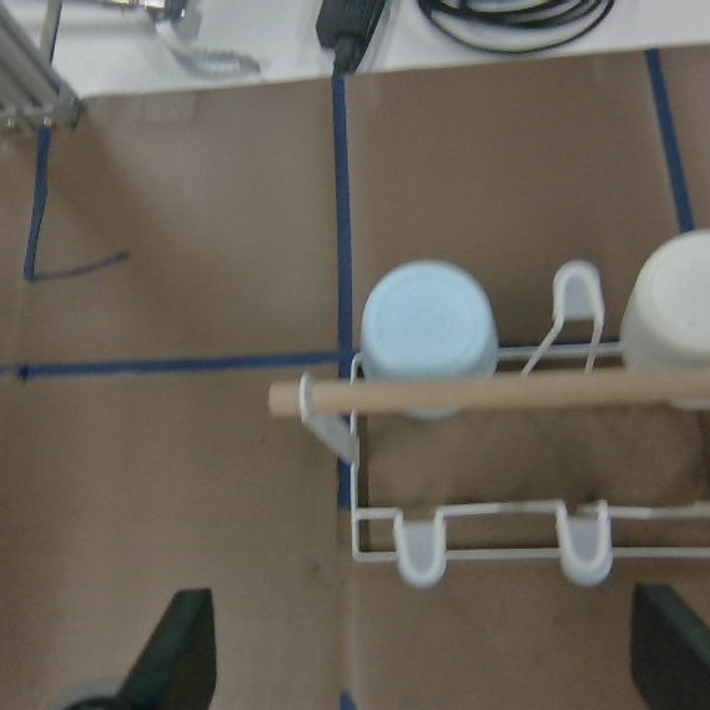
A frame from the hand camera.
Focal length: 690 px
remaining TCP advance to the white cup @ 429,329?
145 millimetres
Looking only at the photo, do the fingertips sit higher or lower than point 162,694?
Higher
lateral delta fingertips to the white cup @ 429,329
Right by 14 millimetres
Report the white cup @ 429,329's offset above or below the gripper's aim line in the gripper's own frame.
Up by 53 millimetres
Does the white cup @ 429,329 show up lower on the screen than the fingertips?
No
